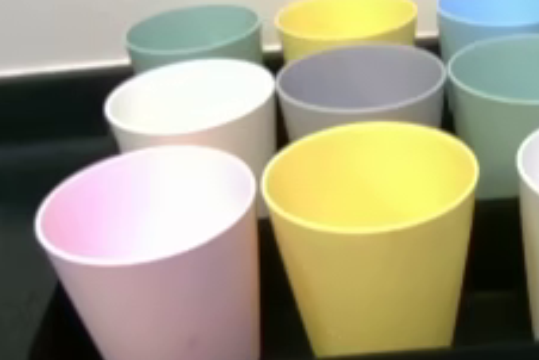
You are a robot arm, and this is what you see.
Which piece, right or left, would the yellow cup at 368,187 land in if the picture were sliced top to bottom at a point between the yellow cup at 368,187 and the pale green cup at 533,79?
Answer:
Left
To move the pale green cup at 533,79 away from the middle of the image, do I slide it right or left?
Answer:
Right
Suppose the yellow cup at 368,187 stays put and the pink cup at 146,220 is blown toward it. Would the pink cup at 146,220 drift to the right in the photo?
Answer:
Yes
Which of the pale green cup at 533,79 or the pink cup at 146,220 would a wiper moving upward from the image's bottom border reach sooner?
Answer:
The pink cup
